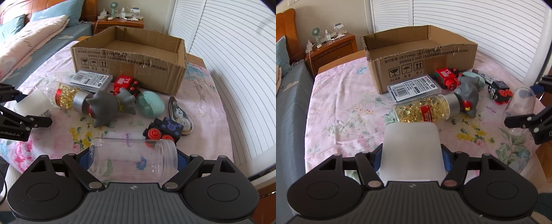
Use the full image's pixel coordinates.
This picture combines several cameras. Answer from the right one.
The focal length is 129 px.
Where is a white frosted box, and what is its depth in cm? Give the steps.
Pixel: (412, 146)
Endpoints: (381, 152), (442, 152)
Span in pixels = 442 - 381 = 61 px
Physical span ~ 5.8 cm
Depth = focal length * physical span / span in pixels = 129 * 5.8 / 61 = 12.3 cm
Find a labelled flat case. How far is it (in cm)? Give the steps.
Pixel: (414, 87)
Endpoints: (390, 93), (436, 83)
Span in pixels = sqrt((436 - 390)**2 + (93 - 83)**2) = 47 px
Physical span ~ 8.5 cm
Depth = focal length * physical span / span in pixels = 129 * 8.5 / 47 = 23.3 cm
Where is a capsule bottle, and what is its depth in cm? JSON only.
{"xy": [426, 110], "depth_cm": 16.3}
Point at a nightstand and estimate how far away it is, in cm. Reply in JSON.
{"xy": [331, 50], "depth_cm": 80.3}
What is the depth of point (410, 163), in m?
0.11
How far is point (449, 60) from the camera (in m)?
0.25
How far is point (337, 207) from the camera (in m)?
0.04
